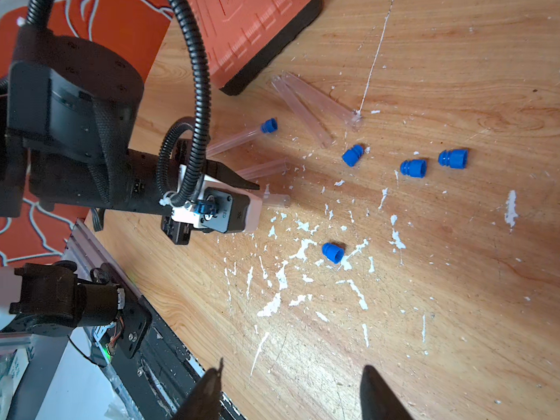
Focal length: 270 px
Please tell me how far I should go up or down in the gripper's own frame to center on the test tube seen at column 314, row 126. 43 mm up
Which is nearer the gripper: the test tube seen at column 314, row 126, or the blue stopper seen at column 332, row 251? The blue stopper
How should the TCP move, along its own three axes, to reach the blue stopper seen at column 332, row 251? 41 mm to the right; 57 mm down; 177 mm forward
